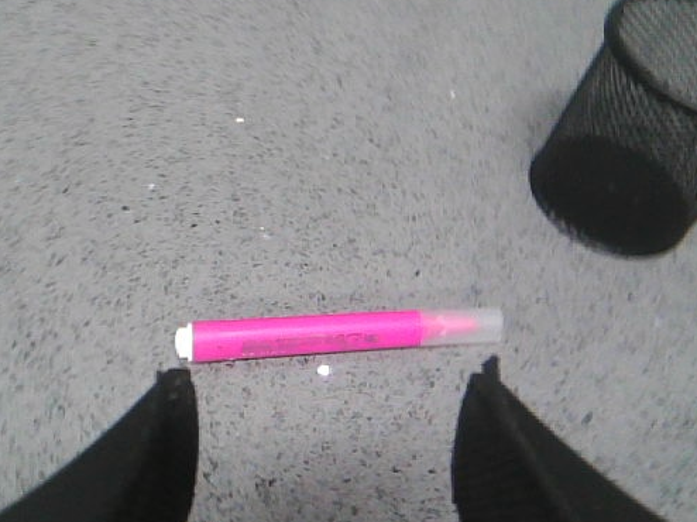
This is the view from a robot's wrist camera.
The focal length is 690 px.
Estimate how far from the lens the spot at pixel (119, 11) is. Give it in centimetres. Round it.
Roughly 39 cm.
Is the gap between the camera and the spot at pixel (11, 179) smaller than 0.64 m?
Yes.
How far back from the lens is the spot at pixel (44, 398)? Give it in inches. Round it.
Roughly 10 in.
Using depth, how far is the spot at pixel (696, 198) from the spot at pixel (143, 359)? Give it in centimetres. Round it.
Roughly 24 cm.
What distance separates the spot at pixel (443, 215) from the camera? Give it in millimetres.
Roughly 338 mm.
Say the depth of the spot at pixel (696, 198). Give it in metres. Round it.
Roughly 0.31 m.
